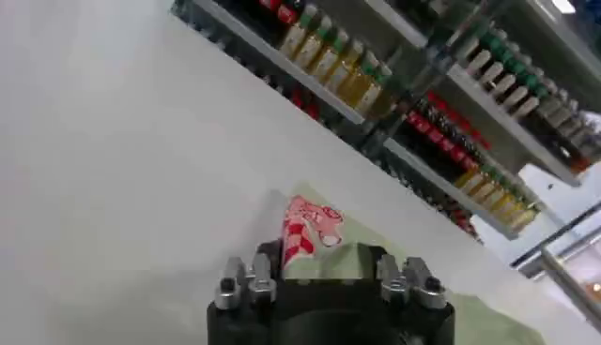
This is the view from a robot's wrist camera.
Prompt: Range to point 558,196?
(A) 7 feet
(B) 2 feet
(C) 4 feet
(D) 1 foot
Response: A

